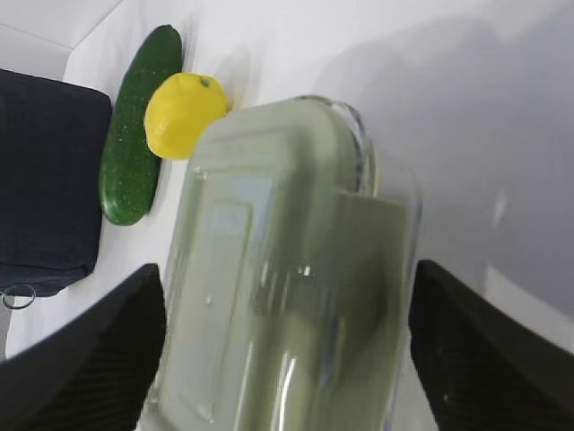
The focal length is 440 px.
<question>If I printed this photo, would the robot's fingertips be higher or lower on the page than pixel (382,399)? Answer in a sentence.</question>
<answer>In the photo, the robot's fingertips appear higher than pixel (382,399).</answer>
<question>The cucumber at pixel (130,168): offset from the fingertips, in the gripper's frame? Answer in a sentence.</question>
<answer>You'd move 0.118 metres to the left, 0.049 metres down and 0.232 metres forward.</answer>
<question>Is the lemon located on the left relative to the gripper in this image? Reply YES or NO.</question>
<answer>YES</answer>
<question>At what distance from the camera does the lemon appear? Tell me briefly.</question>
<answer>About 0.264 metres from the camera.</answer>
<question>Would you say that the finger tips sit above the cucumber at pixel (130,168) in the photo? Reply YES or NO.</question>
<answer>NO.</answer>
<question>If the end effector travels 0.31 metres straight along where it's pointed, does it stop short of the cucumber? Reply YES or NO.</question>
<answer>NO</answer>
